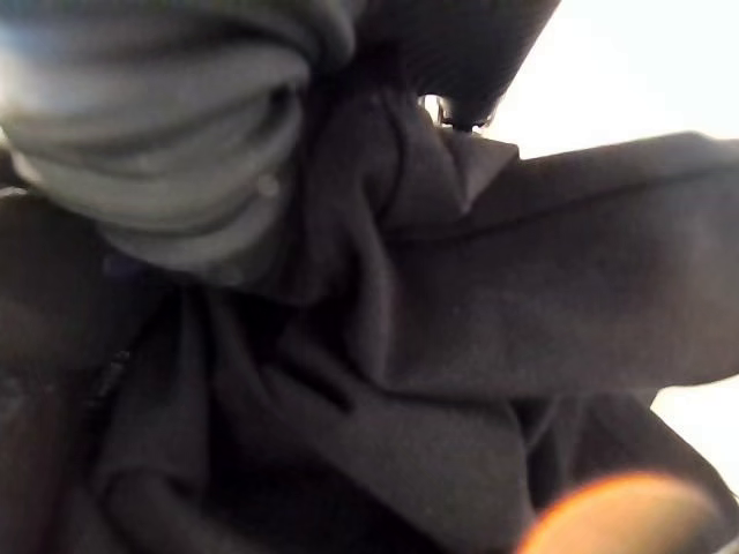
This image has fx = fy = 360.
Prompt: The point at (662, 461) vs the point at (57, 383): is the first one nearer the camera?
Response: nope

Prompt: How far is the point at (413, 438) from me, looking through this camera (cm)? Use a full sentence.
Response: The camera sees the point at (413, 438) at a depth of 6.1 cm.

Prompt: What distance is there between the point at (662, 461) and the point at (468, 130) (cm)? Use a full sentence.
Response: The distance from the point at (662, 461) to the point at (468, 130) is 9.8 cm.

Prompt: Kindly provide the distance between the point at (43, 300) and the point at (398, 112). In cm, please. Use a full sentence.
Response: The distance from the point at (43, 300) to the point at (398, 112) is 7.0 cm.

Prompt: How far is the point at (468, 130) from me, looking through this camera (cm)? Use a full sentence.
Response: Measured from the camera, the point at (468, 130) is 7.8 cm away.

